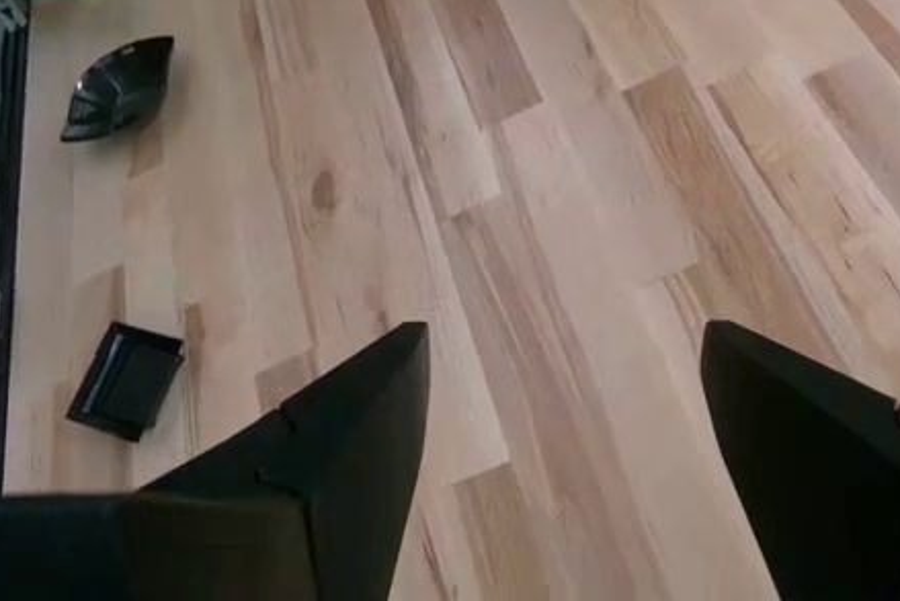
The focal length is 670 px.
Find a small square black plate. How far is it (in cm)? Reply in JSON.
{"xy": [119, 396], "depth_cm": 39.2}
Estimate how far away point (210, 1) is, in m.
0.55
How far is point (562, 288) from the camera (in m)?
0.36
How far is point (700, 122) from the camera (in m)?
0.38
